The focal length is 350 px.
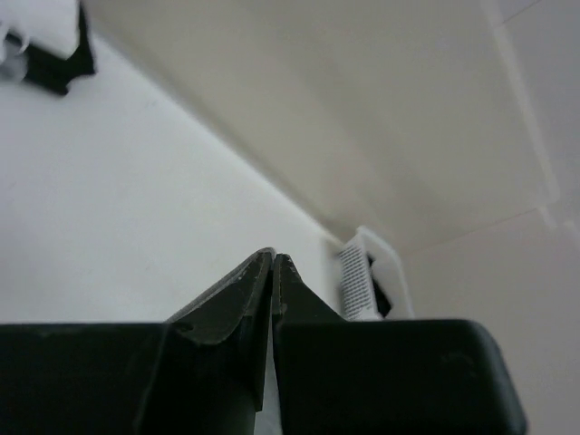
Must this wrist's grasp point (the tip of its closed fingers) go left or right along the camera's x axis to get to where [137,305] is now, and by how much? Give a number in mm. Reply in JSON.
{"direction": "left", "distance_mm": 190}

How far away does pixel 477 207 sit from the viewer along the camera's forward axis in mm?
934

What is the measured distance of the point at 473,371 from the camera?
31mm

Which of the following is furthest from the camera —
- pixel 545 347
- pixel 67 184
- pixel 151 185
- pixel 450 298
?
pixel 450 298

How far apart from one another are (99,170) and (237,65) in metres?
0.327

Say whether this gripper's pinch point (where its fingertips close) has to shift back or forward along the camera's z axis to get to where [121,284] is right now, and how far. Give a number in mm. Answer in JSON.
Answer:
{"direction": "forward", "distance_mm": 315}

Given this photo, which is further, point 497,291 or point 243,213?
point 497,291

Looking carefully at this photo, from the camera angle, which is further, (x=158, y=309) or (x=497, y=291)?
(x=497, y=291)

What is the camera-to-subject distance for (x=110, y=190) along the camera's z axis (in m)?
0.503

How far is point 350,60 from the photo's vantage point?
642mm

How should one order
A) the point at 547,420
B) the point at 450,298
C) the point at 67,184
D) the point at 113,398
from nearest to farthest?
the point at 113,398, the point at 67,184, the point at 547,420, the point at 450,298

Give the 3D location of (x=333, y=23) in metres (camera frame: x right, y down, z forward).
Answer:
(0.086, -0.337, 0.593)

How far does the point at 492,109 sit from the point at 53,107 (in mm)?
771

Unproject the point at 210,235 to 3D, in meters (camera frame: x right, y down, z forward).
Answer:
(-0.129, 0.022, 0.628)

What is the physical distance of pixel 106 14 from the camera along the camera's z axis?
1.980 feet

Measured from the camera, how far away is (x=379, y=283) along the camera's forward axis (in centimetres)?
106.6

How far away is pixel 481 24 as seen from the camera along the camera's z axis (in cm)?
58.1

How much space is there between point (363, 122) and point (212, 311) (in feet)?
2.383

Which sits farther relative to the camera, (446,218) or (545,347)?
(446,218)

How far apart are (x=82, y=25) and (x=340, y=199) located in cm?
66.4

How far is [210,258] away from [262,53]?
382 mm

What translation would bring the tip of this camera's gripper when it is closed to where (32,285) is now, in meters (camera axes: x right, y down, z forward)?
(-0.270, 0.052, 0.233)

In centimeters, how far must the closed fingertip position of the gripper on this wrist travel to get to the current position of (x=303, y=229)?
74.3

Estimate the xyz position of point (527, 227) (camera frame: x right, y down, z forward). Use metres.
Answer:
(0.640, 0.012, 0.915)

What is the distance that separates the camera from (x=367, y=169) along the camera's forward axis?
0.854 meters

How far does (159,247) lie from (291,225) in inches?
15.08

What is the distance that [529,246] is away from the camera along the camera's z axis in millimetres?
891
